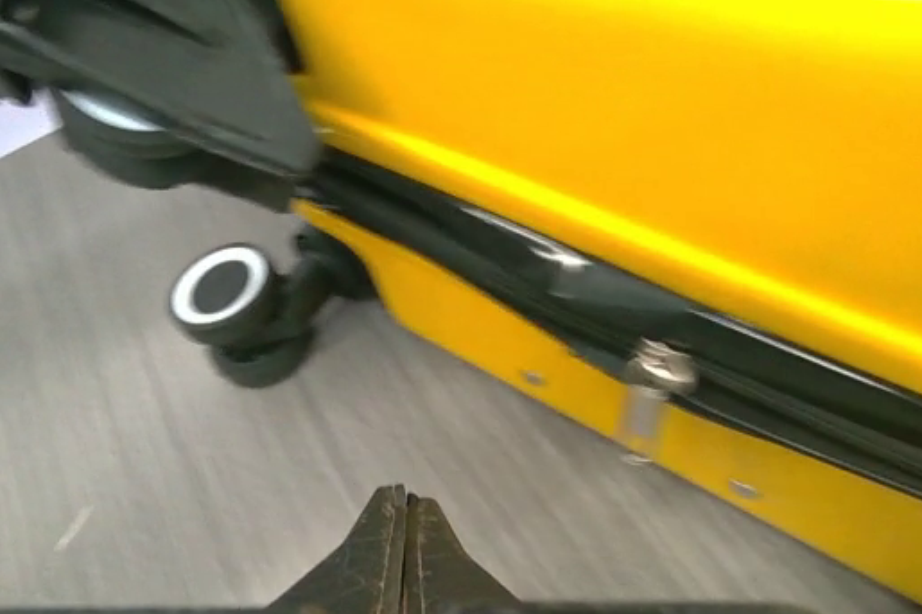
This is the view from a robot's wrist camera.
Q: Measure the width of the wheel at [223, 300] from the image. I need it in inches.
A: 2.1 inches
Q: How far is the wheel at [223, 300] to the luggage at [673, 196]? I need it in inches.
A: 8.6 inches
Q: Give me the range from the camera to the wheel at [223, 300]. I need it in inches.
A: 12.8 inches
